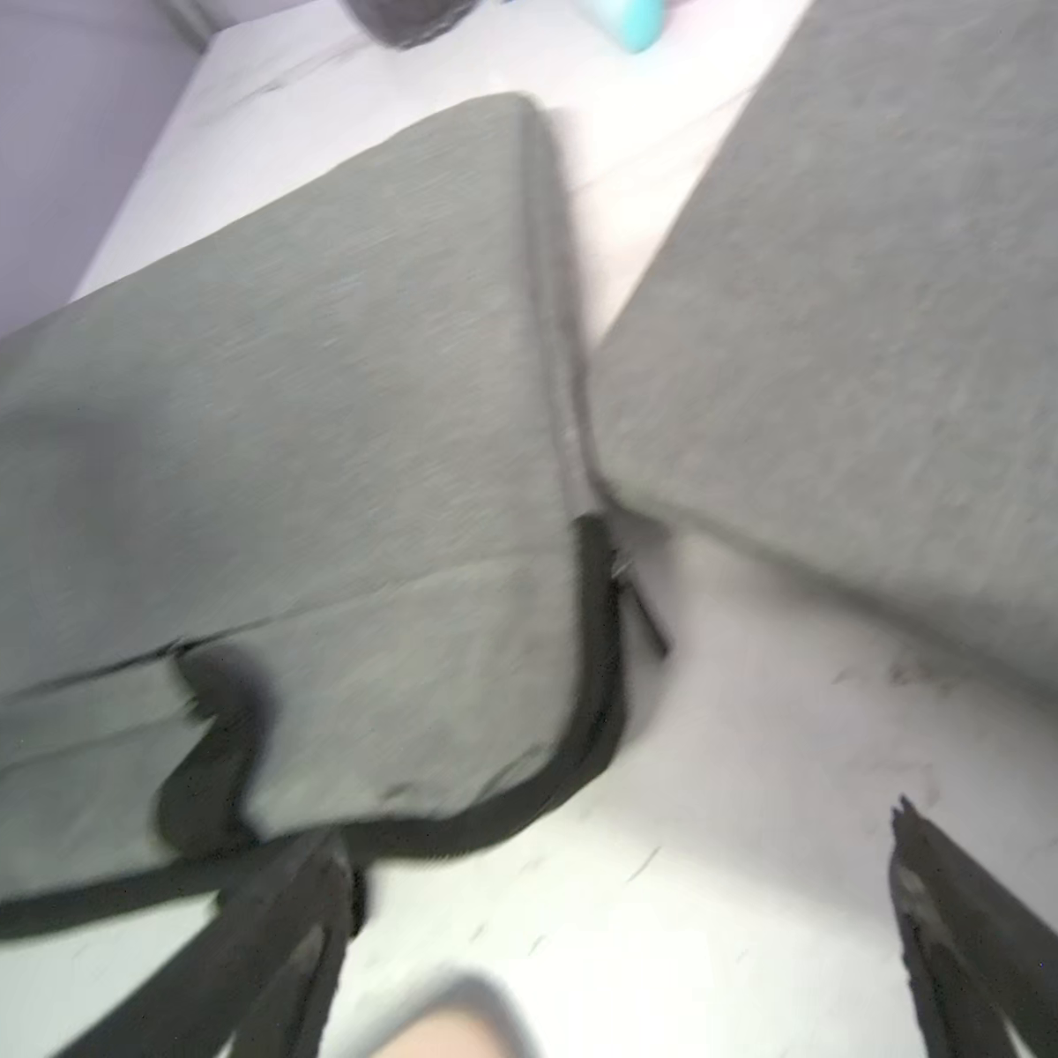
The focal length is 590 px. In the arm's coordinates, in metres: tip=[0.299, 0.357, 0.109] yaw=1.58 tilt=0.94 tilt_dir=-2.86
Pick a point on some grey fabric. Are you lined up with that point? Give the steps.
Grey fabric: pixel (1036, 346)
Where the gripper would land if lowered vertically: (721, 842)
Offset right in the image ≈ 0.098 m
Offset up in the image ≈ 0.110 m
Image right, in the arm's axes = (cos(yaw), sin(yaw)) = (cos(1.58), sin(1.58)) = (-0.009, 1.000)
Image up, in the arm's axes = (-sin(yaw), cos(yaw)) = (-1.000, -0.009)
Move = offset right × image right + offset up × image up = 0.098 × (-0.009, 1.000) + 0.110 × (-1.000, -0.009) = (-0.111, 0.097) m
Goal = tip + move = (0.299, 0.357) + (-0.111, 0.097) = (0.188, 0.454) m
Distance to move = √((-0.111)² + 0.097²) = 0.147 m
Lined up (within 0.02 m)? 0.147 ≥ 0.02, so no
